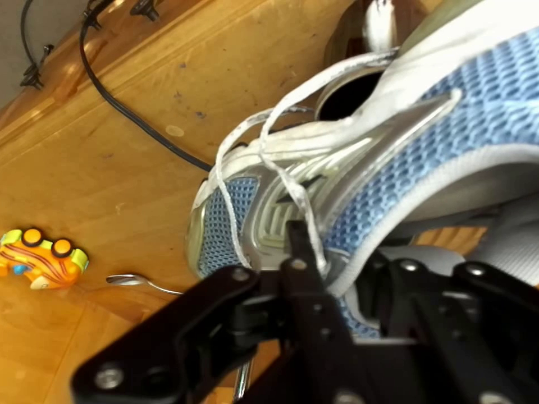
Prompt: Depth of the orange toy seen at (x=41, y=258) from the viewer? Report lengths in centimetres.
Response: 59.4

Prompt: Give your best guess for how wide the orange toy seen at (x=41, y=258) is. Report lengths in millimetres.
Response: 76

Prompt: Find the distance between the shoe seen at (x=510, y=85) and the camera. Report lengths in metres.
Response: 0.129

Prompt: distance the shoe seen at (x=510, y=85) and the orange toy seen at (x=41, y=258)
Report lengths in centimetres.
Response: 60.8

